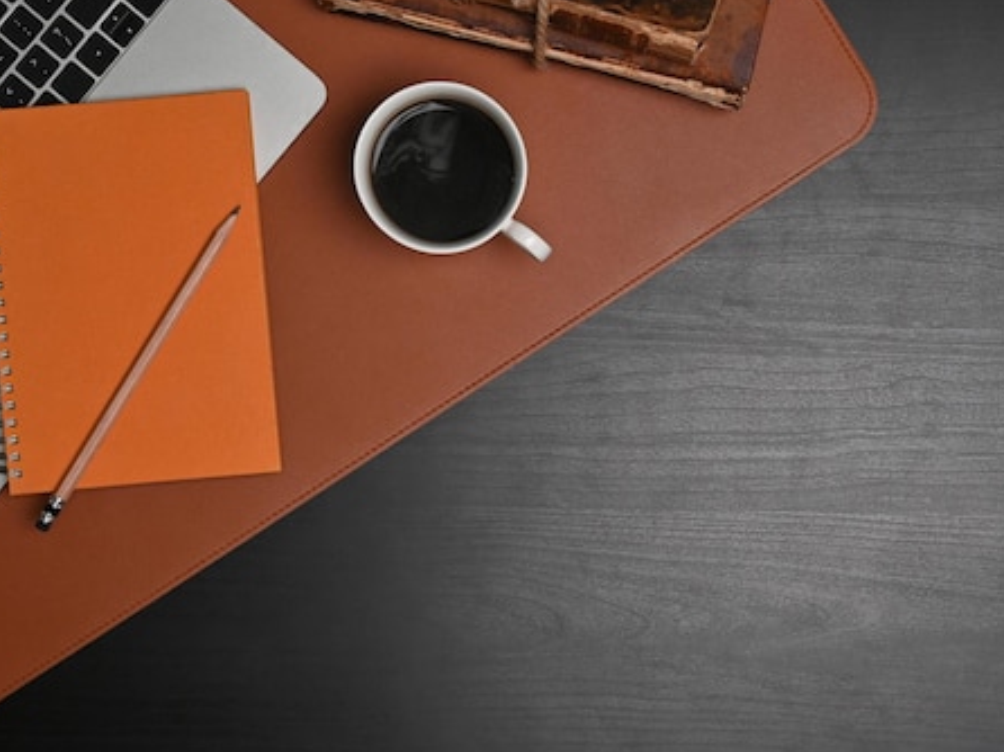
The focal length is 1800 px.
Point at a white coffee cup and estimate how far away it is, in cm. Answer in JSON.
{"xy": [442, 165], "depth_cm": 96.4}
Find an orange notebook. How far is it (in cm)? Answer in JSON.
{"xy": [120, 280], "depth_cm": 96.4}
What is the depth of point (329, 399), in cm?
98.9
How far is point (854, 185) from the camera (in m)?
1.163
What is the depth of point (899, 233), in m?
1.161
